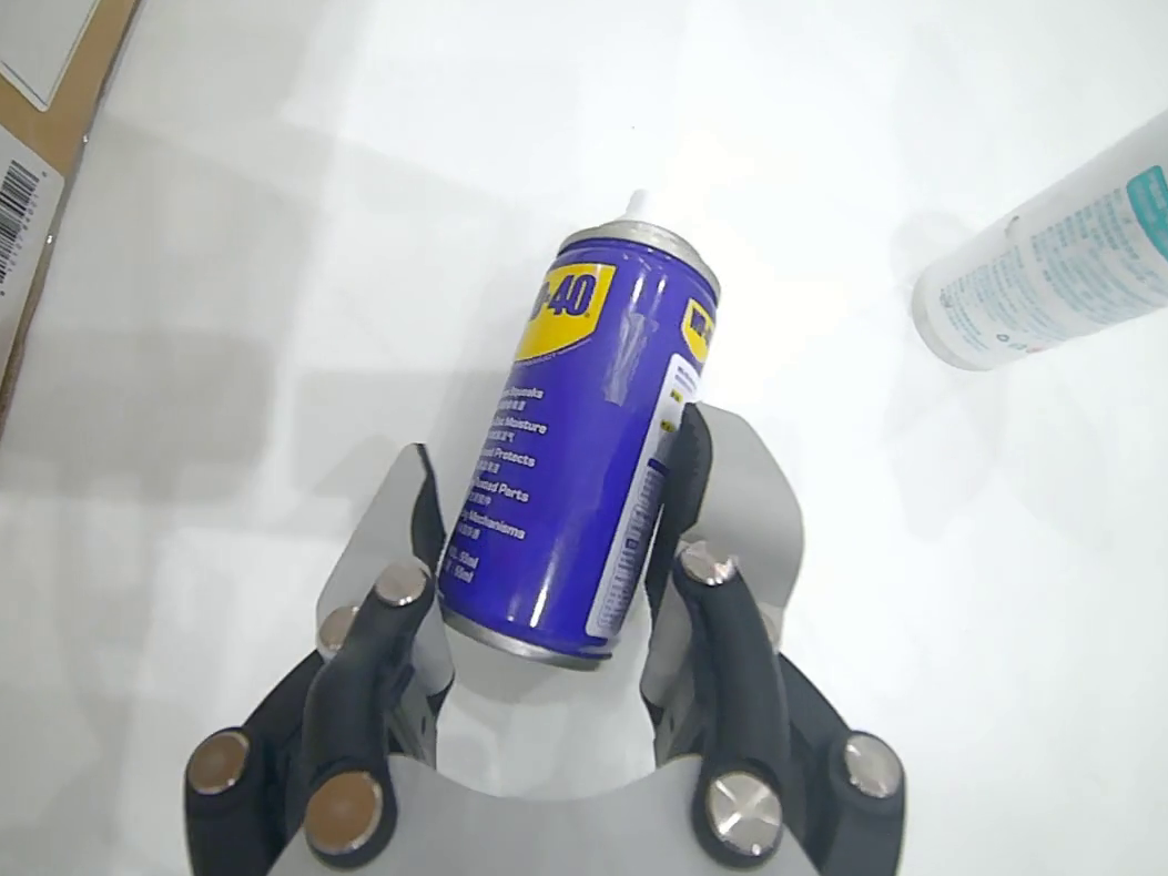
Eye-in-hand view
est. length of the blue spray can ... 9 centimetres
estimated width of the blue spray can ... 4 centimetres
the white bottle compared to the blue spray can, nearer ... the blue spray can
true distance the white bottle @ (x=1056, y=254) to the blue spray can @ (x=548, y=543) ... 14 centimetres
